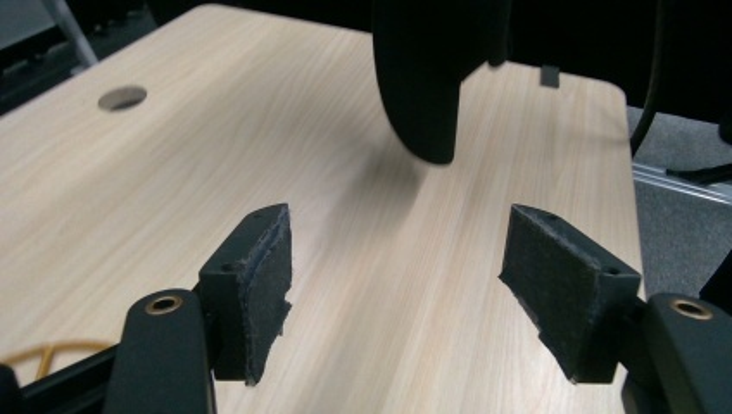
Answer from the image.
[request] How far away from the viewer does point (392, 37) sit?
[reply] roughly 0.204 meters
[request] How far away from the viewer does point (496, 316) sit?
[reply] roughly 0.253 meters
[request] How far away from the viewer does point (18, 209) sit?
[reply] roughly 0.306 meters
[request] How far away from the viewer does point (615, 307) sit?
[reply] roughly 0.069 meters
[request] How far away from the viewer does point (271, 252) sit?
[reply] roughly 0.085 meters
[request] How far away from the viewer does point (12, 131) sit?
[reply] roughly 0.370 meters
